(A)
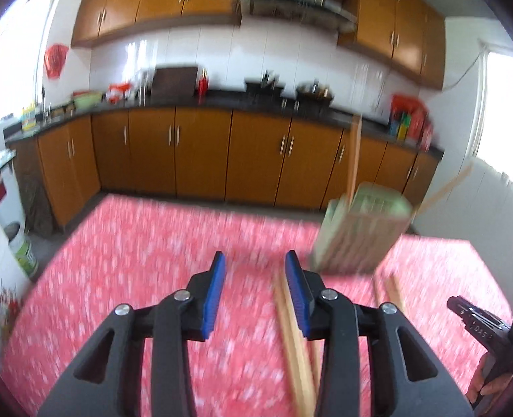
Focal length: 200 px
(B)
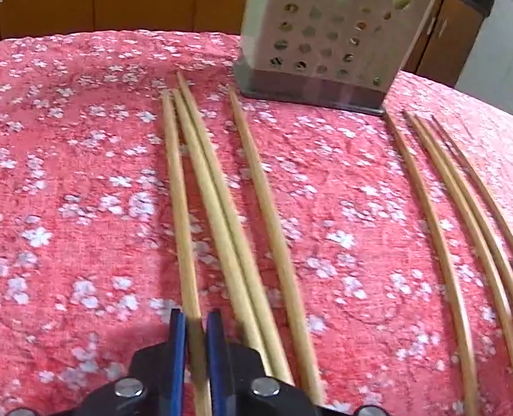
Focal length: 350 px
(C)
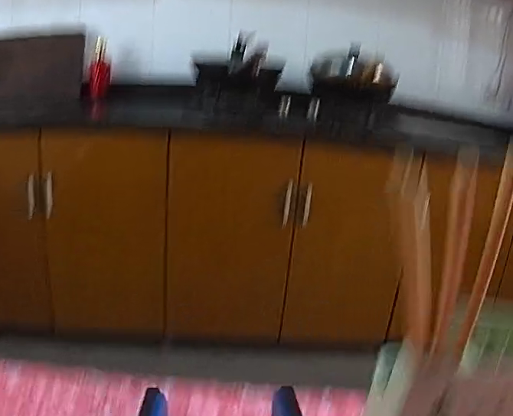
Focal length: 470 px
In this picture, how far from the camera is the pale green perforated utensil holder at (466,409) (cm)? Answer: Around 24.4 centimeters.
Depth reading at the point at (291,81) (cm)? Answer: Around 182.2 centimeters.
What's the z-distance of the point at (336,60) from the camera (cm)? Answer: Around 152.2 centimeters.
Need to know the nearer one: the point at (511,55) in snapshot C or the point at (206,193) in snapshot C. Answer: The point at (206,193) in snapshot C.
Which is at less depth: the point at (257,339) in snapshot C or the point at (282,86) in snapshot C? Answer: The point at (257,339) in snapshot C.
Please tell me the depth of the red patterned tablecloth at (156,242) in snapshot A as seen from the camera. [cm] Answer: Around 32.5 centimeters.
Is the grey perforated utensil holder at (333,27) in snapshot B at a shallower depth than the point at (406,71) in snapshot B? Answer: Yes.
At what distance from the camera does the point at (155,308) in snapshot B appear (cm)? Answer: Around 12.5 centimeters.
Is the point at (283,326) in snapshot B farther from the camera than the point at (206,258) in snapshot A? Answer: No.
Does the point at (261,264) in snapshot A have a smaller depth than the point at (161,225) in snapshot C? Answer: Yes.
